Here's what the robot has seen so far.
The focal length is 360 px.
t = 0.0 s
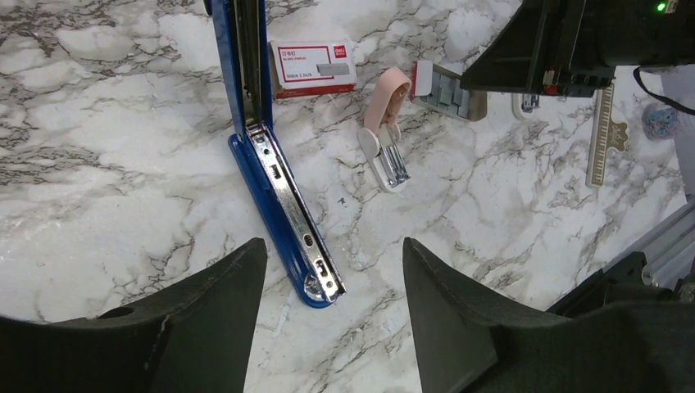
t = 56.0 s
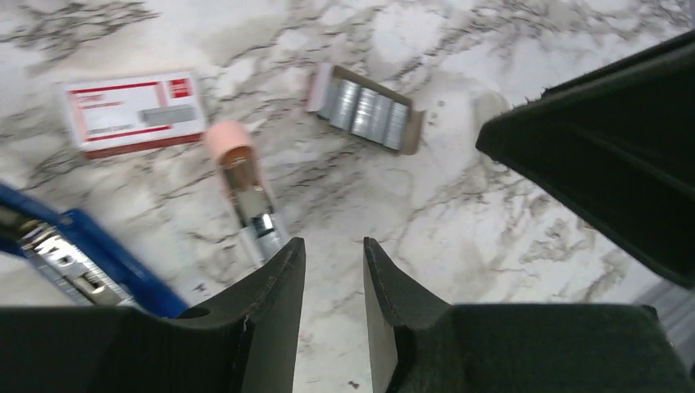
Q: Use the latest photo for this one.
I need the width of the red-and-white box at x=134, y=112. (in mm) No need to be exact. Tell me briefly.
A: Around 39 mm across.
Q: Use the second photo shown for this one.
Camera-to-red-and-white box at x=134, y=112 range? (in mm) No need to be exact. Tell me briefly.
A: Looks like 194 mm.
